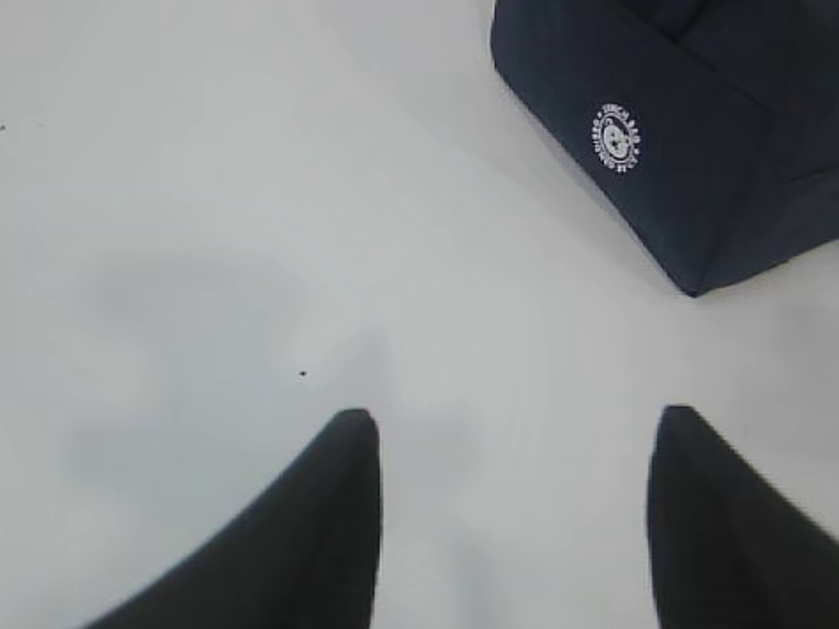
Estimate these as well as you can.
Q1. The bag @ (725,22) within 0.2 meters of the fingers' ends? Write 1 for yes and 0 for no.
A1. 0

